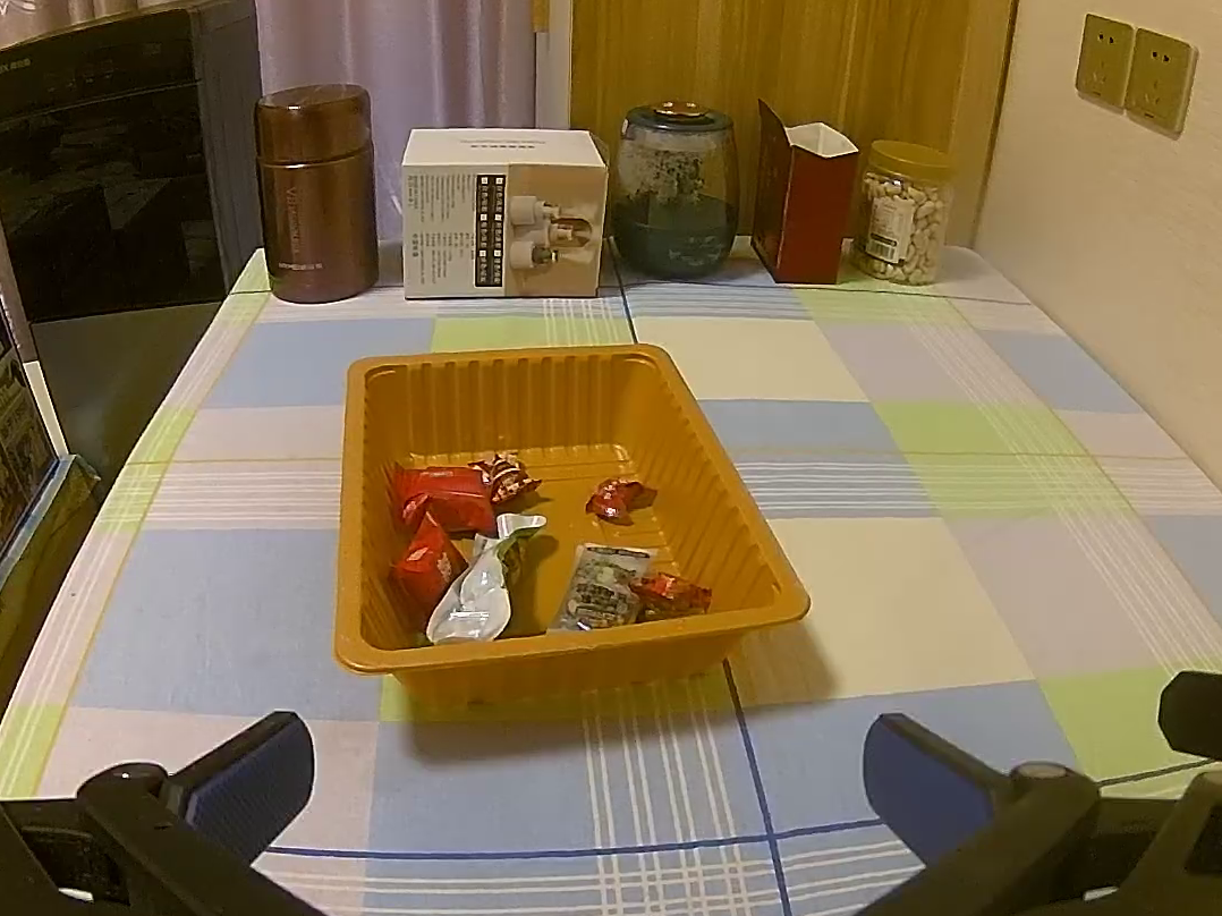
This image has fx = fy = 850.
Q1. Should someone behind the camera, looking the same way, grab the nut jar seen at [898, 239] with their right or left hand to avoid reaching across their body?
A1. right

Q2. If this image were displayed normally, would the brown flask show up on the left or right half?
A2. left

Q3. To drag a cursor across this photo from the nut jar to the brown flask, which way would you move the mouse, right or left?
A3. left

